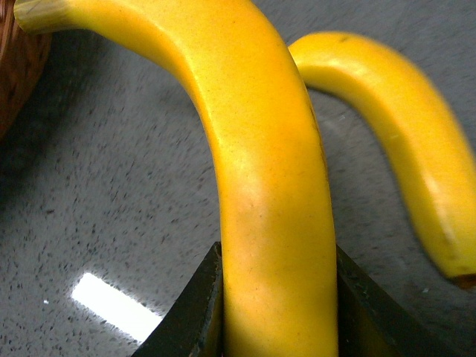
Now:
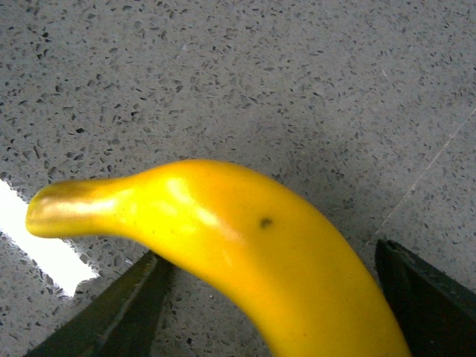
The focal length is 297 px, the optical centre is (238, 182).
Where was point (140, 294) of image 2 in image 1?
on the gripper
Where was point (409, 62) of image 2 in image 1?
out of view
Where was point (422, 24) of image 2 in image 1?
out of view
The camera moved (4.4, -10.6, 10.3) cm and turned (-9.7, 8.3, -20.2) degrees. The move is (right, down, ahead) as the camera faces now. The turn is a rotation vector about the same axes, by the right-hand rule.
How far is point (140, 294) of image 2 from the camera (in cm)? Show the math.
Match in image 1: it moves with the camera, so can't triangulate
Estimated depth ≈ 7.8 cm
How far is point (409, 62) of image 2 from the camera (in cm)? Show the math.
Match in image 1: out of view, so can't triangulate
Estimated depth ≈ 14.5 cm
